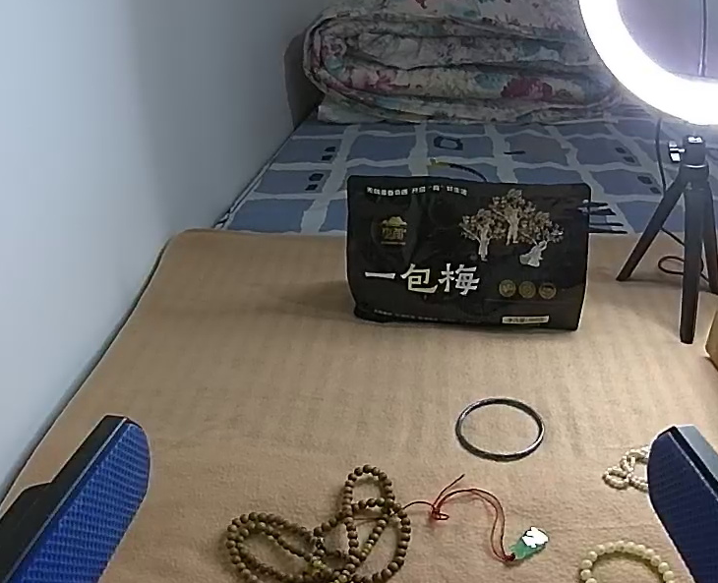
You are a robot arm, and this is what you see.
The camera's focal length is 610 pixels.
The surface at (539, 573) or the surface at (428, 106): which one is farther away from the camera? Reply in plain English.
For the surface at (539, 573) versus the surface at (428, 106), the deeper object is the surface at (428, 106).
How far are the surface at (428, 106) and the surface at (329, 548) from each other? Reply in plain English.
In the real scene, the surface at (428, 106) and the surface at (329, 548) are separated by 108.5 cm, point to point.
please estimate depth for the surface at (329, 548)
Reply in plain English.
In this image, the depth of the surface at (329, 548) is roughly 38.4 cm.
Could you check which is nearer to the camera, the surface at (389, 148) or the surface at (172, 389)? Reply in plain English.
From the camera's viewpoint, the closer of the surface at (389, 148) and the surface at (172, 389) is the surface at (172, 389).
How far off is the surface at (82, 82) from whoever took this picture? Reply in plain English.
In this image, the depth of the surface at (82, 82) is roughly 53.9 cm.
